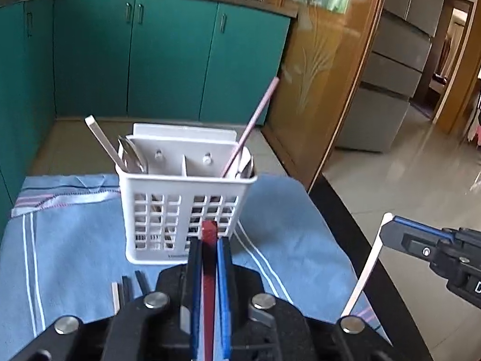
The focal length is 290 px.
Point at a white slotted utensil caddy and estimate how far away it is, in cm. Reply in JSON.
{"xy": [183, 192], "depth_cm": 29.7}
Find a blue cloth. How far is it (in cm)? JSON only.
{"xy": [61, 260], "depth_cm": 34.2}
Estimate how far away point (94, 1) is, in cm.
116.8
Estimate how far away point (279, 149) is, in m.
1.633
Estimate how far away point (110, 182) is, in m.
0.478
